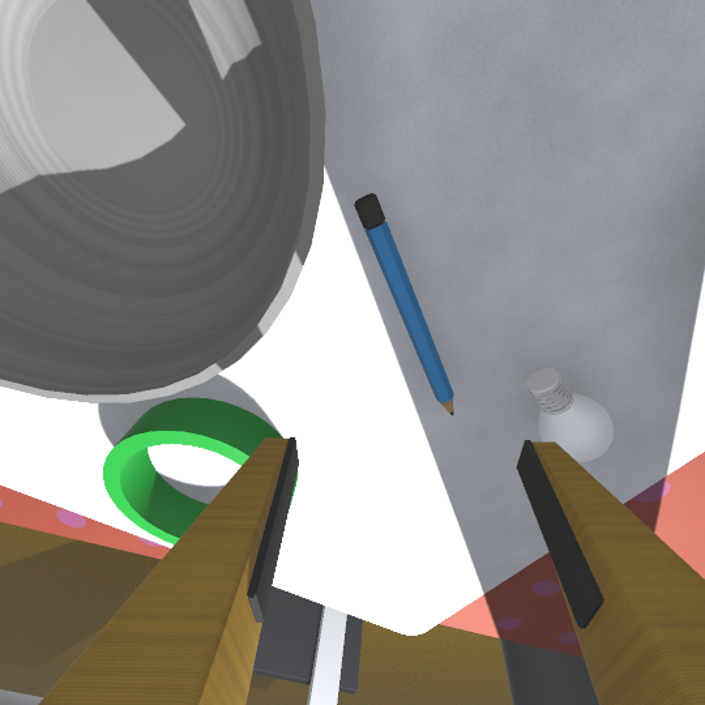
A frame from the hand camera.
<question>Check whether the spot at pixel (56,441) lies right of the TCP.</question>
<answer>no</answer>
<question>Check whether the bulb lies right of the TCP.</question>
<answer>yes</answer>
<question>Check whether the bowl at (106,187) lies right of the TCP.</question>
<answer>no</answer>
<question>Check whether the roll of tape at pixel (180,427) lies right of the TCP.</question>
<answer>no</answer>
<question>Check whether the spot at pixel (282,384) lies right of the TCP.</question>
<answer>no</answer>
